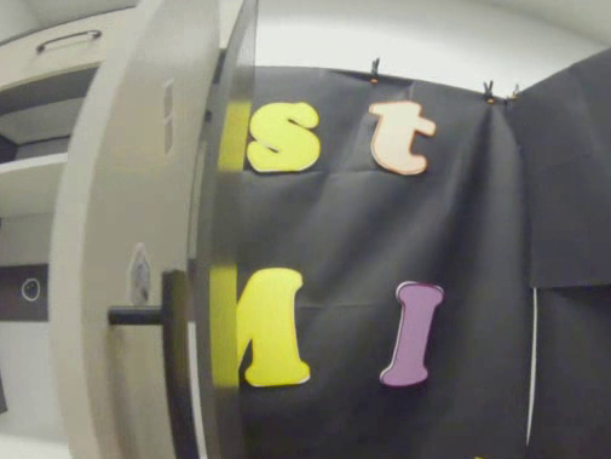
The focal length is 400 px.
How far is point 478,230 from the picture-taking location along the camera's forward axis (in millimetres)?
959

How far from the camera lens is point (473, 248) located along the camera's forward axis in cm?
94.9

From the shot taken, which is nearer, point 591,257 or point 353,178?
point 591,257

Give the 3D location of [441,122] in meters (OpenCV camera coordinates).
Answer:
(0.376, -0.373, 1.054)

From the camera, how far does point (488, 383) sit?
83.9cm

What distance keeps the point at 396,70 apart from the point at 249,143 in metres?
0.54

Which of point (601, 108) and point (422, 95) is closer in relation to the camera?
point (601, 108)

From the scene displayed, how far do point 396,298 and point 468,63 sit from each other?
0.93m

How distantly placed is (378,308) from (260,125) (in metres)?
0.63

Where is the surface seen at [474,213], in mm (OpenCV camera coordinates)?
(449, -65, 976)

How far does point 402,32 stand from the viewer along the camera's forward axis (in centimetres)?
118.7

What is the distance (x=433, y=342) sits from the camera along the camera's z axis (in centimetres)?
89.2

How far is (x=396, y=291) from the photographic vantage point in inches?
36.43

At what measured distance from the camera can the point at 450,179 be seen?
1.00 meters

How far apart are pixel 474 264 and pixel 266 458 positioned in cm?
78.9

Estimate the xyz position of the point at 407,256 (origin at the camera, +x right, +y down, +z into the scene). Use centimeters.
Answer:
(25.4, 7.2, 94.7)

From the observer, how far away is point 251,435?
82.5 centimetres

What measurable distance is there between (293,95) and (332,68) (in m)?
0.18

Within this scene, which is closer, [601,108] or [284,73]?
[601,108]

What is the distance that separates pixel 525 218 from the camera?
0.93 metres

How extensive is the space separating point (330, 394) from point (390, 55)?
1.18 m
